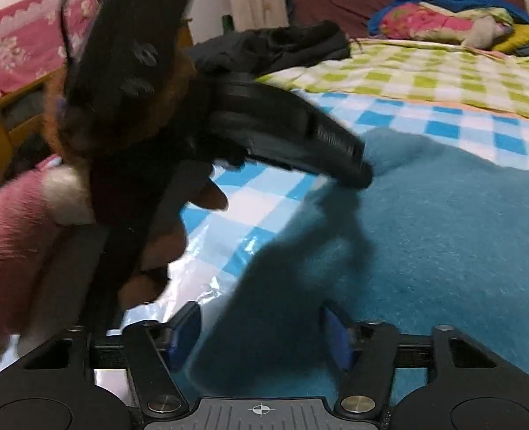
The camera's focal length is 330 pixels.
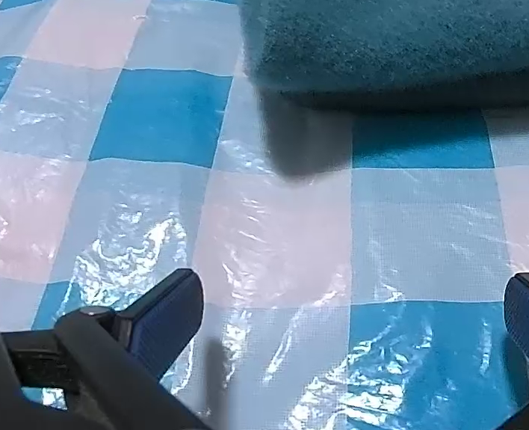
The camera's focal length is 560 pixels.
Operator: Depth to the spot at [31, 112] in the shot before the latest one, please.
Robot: 93.2 centimetres
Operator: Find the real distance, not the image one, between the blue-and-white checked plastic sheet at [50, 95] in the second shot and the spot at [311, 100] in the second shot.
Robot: 12.4 centimetres
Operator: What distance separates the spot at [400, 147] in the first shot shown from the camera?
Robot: 26.5 centimetres
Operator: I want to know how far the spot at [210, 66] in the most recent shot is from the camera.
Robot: 25.4 centimetres
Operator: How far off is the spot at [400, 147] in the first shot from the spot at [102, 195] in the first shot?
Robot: 23.8 centimetres
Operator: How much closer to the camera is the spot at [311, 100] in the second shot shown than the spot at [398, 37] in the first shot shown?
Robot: 124.5 centimetres
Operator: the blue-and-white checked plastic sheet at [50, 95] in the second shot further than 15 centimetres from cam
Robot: yes
